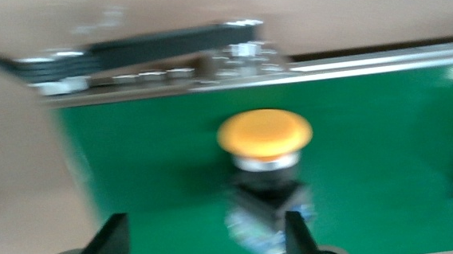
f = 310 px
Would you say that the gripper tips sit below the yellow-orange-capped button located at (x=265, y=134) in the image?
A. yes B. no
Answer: A
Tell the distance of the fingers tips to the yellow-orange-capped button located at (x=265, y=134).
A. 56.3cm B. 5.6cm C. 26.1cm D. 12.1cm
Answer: B
